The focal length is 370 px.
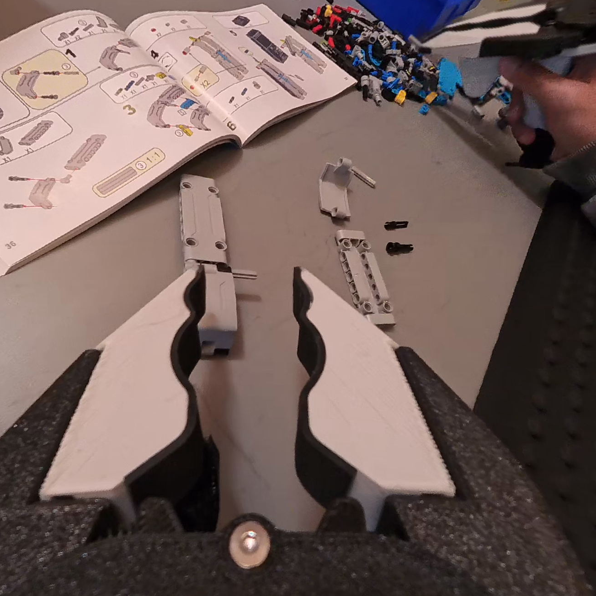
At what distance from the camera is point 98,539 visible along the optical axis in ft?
0.171

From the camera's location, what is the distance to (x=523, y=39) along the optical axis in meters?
0.339

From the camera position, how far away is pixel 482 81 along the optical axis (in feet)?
1.295

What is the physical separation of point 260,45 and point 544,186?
354 millimetres

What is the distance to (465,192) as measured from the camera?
1.245 ft

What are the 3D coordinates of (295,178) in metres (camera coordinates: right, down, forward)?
(-0.004, -0.089, 0.281)

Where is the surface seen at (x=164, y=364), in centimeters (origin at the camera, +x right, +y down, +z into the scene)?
(-3.2, 1.6, 8.4)

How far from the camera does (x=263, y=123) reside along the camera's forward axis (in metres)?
0.275

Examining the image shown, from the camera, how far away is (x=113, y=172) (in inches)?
7.82

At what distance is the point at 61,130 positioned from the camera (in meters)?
0.196

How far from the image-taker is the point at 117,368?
8.1 centimetres

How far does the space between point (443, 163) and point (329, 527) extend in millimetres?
395

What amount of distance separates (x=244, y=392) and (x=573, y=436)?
20.8 cm

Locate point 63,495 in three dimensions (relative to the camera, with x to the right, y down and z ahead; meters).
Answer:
(-0.039, 0.033, 0.056)

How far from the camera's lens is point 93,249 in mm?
183
